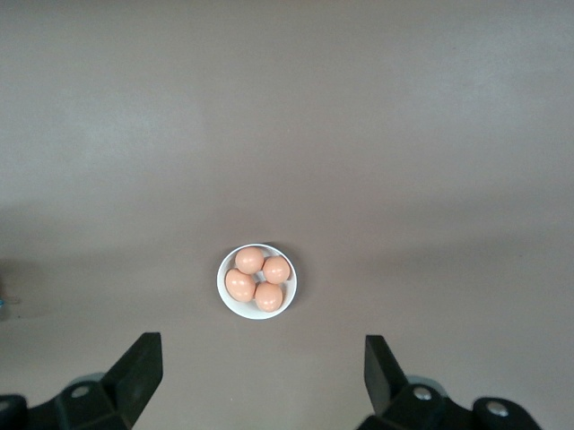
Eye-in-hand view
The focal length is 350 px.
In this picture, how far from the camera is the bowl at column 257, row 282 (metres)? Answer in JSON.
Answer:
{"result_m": 0.538}
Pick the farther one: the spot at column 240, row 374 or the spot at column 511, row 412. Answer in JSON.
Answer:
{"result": "spot at column 240, row 374"}
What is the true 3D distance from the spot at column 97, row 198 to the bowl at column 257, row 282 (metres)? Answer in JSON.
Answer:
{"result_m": 0.285}
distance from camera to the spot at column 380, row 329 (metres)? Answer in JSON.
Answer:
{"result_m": 0.575}
